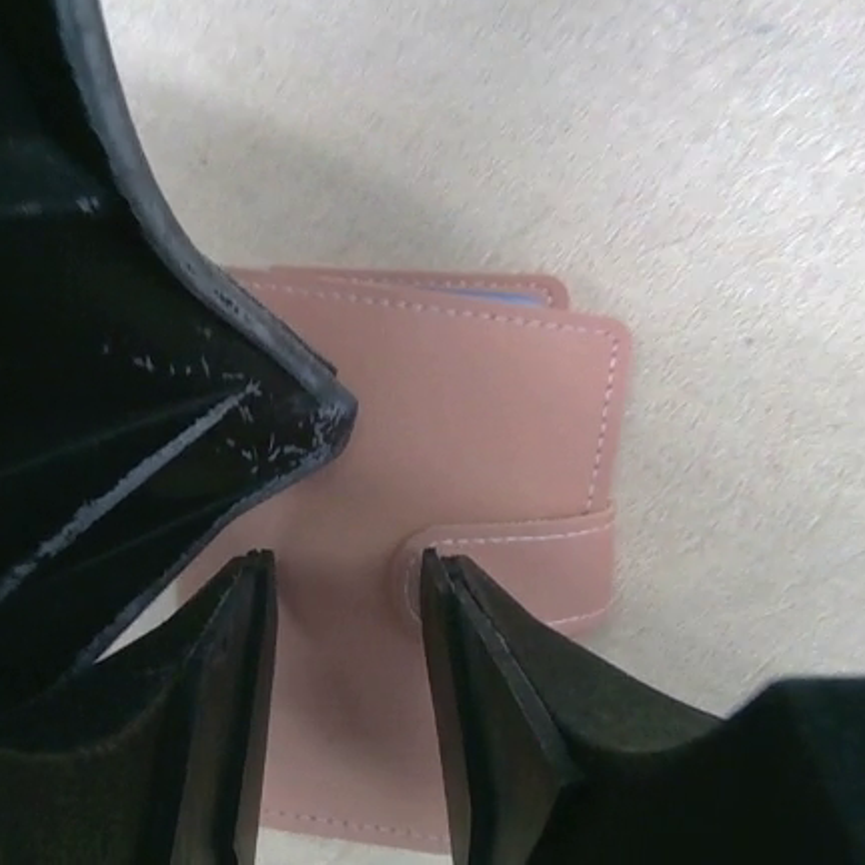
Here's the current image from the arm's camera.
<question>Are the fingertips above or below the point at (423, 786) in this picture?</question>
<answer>The fingertips appear above the point at (423, 786) in the picture.</answer>
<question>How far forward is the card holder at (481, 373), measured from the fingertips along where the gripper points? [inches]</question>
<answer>Counting only the direction the gripper points, the card holder at (481, 373) is ahead of the jaw tips by 1.3in.</answer>
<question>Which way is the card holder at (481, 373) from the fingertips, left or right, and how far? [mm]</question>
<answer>Centering the tool tip on the card holder at (481, 373) calls for a sideways translation of 24mm to the right.</answer>
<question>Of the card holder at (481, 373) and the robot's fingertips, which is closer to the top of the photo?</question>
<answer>The card holder at (481, 373) is nearer the top of the photo than the robot's fingertips.</answer>
